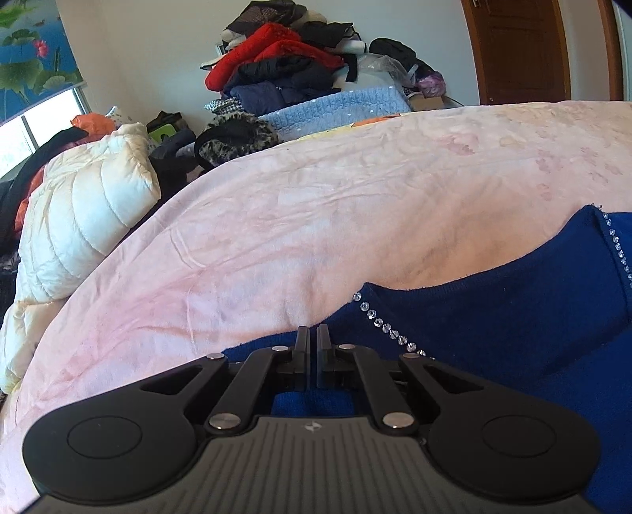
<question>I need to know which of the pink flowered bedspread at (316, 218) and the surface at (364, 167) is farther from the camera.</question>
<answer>surface at (364, 167)</answer>
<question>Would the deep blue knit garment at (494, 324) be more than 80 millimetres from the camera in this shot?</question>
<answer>Yes.</answer>
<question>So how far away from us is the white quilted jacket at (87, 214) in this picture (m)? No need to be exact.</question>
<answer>0.32</answer>
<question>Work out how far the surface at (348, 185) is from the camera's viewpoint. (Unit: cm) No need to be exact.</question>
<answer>27</answer>
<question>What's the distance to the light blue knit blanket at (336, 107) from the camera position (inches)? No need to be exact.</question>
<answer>23</answer>
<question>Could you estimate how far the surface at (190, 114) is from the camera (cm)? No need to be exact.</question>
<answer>197</answer>
